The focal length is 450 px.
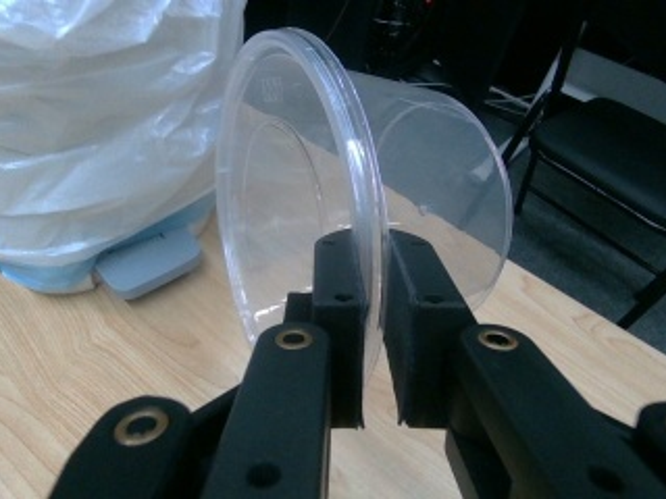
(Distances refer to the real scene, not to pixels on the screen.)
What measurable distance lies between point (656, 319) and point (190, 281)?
134.0 cm

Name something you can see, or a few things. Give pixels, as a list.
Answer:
- clear round plastic container (300,198)

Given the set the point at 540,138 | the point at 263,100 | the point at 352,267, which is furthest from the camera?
the point at 540,138

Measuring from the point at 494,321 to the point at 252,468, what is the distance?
34.4 cm

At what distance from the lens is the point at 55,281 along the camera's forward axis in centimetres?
28.4

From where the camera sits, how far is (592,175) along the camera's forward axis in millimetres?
900

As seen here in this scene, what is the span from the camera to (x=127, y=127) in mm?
230

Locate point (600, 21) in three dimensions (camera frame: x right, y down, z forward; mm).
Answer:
(467, -398, 793)

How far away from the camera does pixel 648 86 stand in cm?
138.8

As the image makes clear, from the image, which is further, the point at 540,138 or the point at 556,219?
the point at 556,219

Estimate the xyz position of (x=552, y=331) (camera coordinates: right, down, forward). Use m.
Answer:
(0.176, 0.066, 0.365)

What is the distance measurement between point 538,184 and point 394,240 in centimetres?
157.7

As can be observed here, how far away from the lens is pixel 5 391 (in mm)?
263

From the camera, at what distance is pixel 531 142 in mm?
973

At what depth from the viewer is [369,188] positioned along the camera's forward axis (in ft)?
0.31

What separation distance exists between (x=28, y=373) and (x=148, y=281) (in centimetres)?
8.9

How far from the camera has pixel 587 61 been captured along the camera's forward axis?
1498 millimetres

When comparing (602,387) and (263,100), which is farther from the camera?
(602,387)
